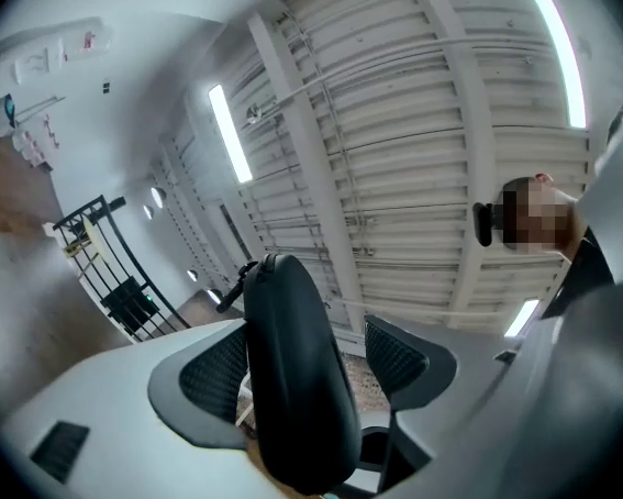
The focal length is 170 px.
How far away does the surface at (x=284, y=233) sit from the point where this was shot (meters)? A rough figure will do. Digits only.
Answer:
2.94
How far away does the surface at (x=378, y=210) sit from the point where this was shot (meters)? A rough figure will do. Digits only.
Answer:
1.91
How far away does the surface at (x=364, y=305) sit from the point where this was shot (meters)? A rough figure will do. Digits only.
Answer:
2.74
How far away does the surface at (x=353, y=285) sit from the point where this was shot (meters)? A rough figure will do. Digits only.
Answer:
2.58
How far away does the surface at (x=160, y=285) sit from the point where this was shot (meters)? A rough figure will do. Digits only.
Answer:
4.63
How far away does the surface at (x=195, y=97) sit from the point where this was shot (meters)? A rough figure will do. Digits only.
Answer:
1.80
